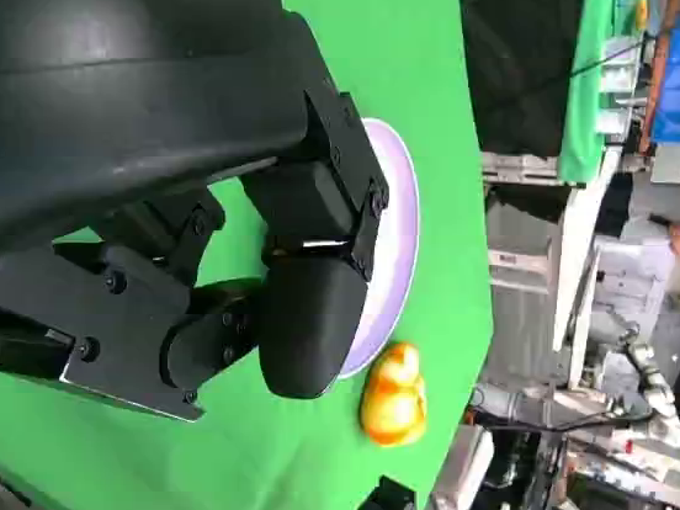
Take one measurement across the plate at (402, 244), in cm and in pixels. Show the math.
Actual size ≈ 19.0 cm
Edges: (374, 356), (395, 131)
Apparent size = √((395 - 374)² + (356 - 131)²) = 226 px
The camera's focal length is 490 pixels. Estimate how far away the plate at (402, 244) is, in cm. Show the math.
Depth = focal length · actual size / apparent size = 490 · 19.0 / 226 = 41.2 cm
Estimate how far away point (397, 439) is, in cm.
47.9
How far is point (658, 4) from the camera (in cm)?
117.8
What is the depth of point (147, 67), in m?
0.063
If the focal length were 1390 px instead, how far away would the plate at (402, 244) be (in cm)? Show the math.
Depth = focal length · actual size / apparent size = 1390 · 19.0 / 226 = 116.9 cm
